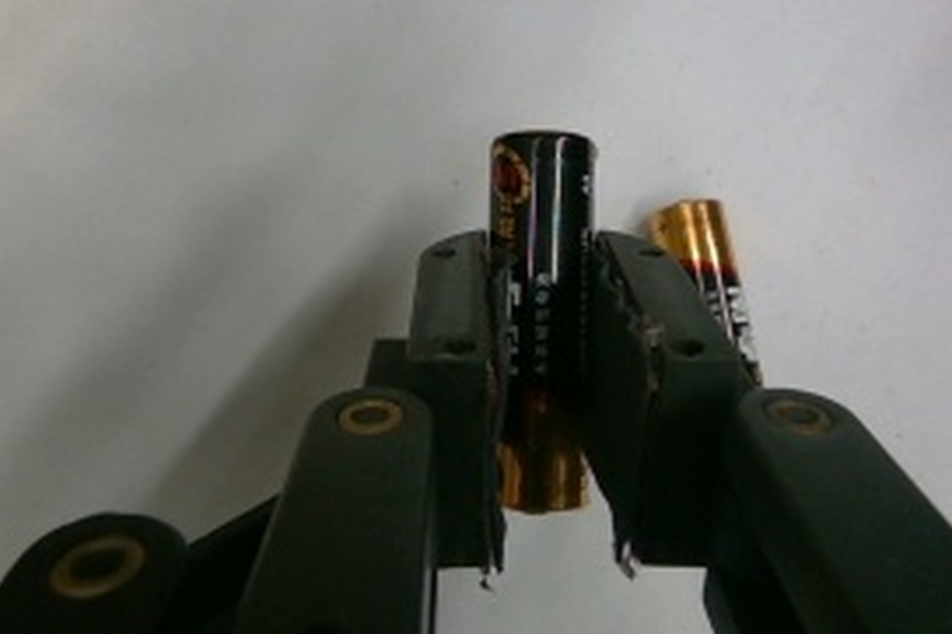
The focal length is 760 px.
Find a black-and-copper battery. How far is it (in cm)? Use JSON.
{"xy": [544, 159], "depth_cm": 9.0}
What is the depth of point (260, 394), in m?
0.138
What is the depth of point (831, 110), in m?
0.161
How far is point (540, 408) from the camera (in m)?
0.090
